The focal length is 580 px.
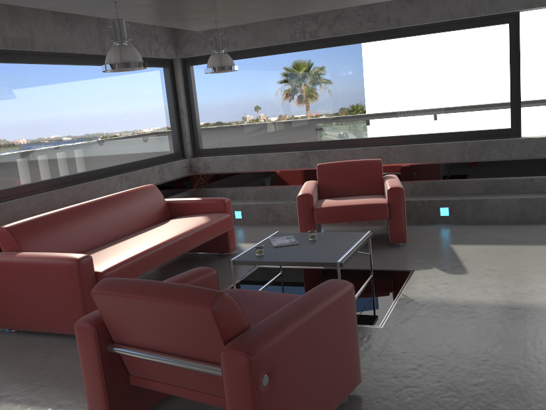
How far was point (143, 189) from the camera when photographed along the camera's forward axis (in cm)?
665

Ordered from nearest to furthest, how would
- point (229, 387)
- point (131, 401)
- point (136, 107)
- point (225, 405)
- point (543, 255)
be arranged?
point (229, 387) → point (225, 405) → point (131, 401) → point (543, 255) → point (136, 107)

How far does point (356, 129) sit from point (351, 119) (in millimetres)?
142

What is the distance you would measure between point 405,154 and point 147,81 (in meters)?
3.73

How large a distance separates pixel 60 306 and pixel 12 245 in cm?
78

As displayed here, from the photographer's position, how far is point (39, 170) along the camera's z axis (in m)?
6.42

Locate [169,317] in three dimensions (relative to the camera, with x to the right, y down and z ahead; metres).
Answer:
(-0.48, 0.52, 2.71)

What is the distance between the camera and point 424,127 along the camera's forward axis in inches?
305

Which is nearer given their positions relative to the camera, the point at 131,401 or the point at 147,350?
the point at 147,350

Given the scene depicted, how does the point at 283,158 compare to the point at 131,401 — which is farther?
the point at 283,158

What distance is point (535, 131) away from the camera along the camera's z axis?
30.5 feet

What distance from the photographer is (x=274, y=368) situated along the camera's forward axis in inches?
101

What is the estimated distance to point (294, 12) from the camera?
6.61 m

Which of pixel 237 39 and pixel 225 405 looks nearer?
pixel 225 405

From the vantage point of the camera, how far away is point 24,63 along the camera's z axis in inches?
247

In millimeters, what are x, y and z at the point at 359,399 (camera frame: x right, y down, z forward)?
(486, 1095, 3280)

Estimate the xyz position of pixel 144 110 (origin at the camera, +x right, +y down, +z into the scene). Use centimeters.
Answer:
(-180, -132, 823)

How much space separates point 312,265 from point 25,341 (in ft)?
7.81

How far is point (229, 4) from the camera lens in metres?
5.68

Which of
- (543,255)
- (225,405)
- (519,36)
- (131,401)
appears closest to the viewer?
(225,405)

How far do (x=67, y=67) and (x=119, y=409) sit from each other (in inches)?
192

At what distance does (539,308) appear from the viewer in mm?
4321

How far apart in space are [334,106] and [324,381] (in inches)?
225
